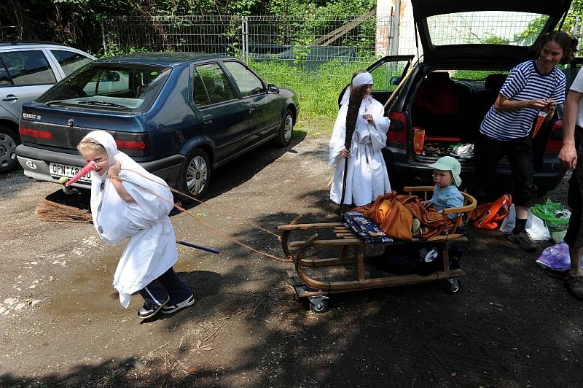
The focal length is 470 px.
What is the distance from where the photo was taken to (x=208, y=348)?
3.13 m

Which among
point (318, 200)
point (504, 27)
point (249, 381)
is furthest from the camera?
point (504, 27)

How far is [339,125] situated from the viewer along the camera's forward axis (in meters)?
4.60

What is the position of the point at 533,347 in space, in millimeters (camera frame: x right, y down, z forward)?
(1647, 1043, 3166)

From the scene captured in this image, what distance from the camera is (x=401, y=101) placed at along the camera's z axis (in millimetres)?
5070

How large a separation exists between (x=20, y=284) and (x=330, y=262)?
103 inches

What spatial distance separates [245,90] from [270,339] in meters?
4.40

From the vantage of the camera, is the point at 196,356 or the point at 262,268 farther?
the point at 262,268

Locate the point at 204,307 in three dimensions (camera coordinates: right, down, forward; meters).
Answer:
(-0.67, 0.88, 3.60)

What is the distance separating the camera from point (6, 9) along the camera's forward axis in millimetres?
11883

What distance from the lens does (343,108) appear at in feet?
15.1

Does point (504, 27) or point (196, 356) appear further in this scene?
point (504, 27)

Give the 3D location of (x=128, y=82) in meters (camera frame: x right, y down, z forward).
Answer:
(-1.92, -1.32, 5.49)

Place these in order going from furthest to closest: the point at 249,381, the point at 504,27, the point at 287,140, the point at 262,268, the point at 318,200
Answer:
the point at 504,27 → the point at 287,140 → the point at 318,200 → the point at 262,268 → the point at 249,381

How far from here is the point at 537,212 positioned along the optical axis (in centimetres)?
492

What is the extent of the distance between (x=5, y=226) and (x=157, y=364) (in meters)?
3.12

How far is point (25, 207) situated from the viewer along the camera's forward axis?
5.57 metres

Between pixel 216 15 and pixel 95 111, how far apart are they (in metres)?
9.08

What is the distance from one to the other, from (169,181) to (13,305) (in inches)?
80.0

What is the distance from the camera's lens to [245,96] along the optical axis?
22.1 ft

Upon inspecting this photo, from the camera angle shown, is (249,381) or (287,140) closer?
(249,381)

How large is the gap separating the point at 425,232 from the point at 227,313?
161 centimetres

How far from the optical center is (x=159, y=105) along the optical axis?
5.09m
